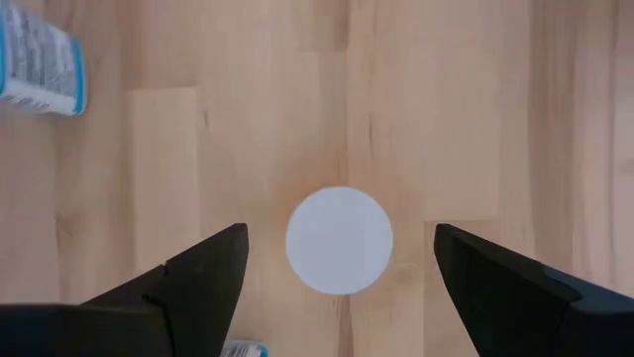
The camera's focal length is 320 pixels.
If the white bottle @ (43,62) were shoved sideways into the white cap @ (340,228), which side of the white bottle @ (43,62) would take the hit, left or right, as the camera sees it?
Right.
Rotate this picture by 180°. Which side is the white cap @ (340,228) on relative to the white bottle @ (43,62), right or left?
Left.
